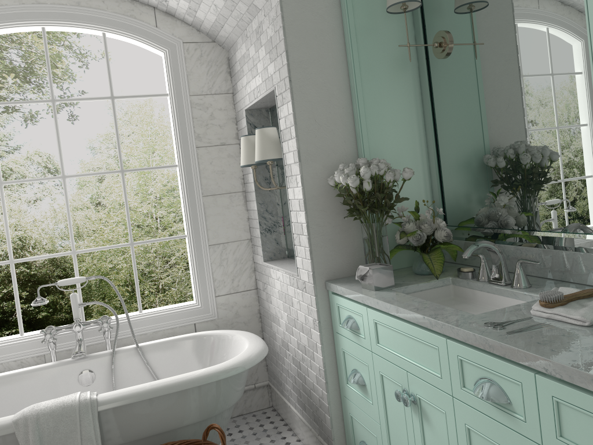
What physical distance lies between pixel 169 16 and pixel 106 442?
280 centimetres

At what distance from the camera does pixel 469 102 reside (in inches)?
103

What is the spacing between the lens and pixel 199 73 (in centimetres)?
380

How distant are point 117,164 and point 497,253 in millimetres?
7290

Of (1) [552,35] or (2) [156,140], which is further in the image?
(2) [156,140]

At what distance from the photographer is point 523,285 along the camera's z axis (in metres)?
2.16

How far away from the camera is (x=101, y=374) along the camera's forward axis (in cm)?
326

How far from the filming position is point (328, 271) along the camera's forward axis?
9.26 ft

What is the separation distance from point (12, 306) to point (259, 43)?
6.78 m

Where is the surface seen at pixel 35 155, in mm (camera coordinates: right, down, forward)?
(-4074, -706, 7994)

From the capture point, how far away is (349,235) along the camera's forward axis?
2869 mm

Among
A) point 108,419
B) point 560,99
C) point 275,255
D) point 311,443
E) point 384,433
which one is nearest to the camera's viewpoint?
point 560,99

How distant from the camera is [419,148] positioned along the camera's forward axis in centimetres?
296

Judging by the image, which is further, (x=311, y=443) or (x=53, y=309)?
(x=53, y=309)

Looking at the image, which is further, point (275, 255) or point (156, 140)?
point (156, 140)

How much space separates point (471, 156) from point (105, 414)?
7.45ft

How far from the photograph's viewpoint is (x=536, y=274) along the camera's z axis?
232 cm

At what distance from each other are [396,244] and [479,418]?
4.23ft

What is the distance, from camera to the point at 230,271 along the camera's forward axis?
3862 mm

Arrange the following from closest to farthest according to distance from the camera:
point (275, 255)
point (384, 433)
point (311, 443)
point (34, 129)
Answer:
1. point (384, 433)
2. point (311, 443)
3. point (275, 255)
4. point (34, 129)

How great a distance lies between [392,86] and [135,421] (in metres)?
2.26

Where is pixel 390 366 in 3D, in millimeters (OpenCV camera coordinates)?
(412, 724, 2245)

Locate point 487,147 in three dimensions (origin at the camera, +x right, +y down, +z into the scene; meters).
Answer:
(0.94, -0.26, 2.54)
